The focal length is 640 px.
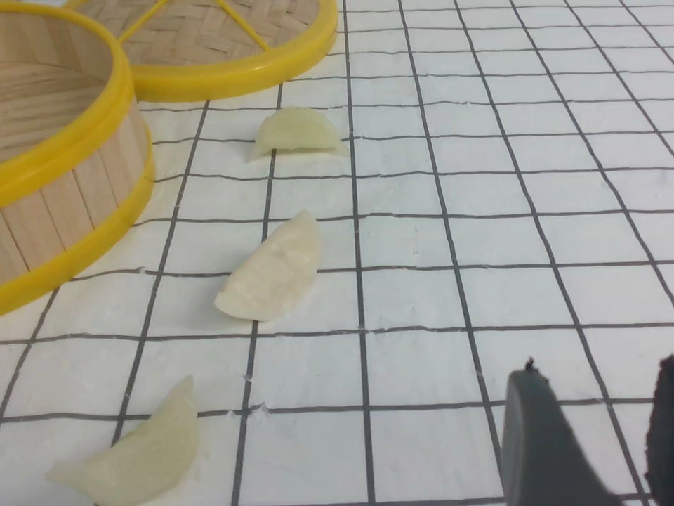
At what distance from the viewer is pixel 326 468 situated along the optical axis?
23.3 cm

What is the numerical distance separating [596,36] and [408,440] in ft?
1.293

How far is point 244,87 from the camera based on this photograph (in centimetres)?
44.1

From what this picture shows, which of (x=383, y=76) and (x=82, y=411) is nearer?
(x=82, y=411)

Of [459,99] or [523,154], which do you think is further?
[459,99]

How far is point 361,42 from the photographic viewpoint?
50.1cm

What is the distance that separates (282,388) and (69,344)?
9.7cm

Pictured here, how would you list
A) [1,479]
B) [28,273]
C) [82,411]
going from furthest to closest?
[28,273]
[82,411]
[1,479]

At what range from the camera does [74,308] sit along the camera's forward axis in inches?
11.65

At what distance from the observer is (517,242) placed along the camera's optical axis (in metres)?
0.323

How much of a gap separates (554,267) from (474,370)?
7.8 cm

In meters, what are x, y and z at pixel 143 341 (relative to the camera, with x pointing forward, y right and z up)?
(0.281, -0.085, -0.039)

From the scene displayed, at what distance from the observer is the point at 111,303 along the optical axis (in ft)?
0.976

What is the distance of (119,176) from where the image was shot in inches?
12.77

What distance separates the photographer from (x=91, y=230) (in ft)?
1.030

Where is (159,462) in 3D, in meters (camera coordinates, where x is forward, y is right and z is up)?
(0.219, -0.061, -0.072)

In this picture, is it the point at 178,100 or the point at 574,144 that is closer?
the point at 574,144

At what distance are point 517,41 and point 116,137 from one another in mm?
325

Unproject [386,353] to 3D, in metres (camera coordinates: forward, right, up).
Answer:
(0.271, 0.021, -0.043)

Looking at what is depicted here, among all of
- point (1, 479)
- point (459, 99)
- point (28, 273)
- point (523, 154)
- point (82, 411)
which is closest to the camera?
point (1, 479)

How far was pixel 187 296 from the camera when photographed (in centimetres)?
30.0

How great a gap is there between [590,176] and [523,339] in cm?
13.6

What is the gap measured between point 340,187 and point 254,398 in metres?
0.147
